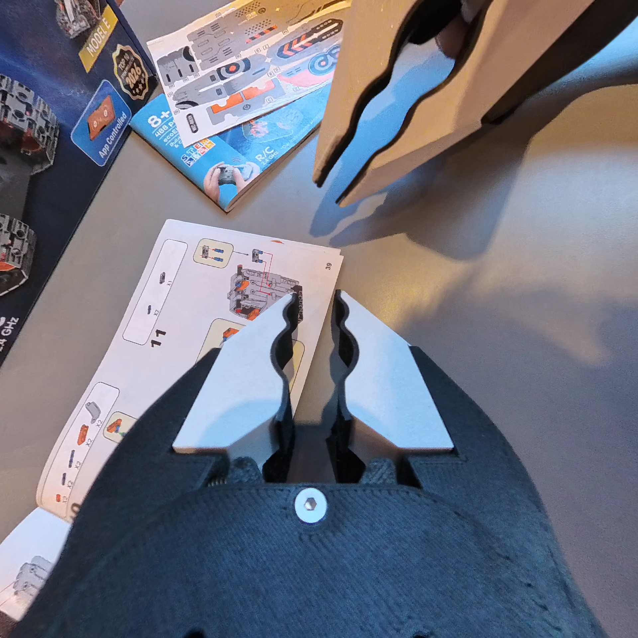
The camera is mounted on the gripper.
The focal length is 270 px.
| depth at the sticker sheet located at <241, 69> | 0.210 m. |
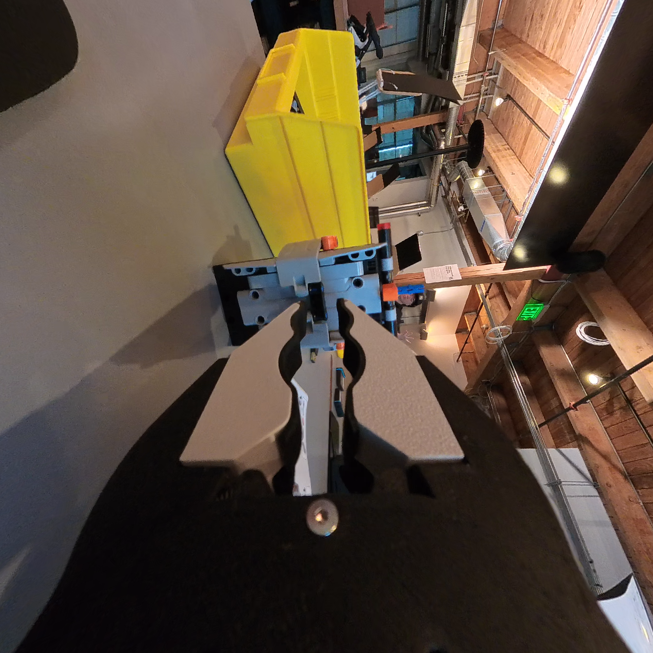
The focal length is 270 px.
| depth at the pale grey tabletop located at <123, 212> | 0.116 m. |
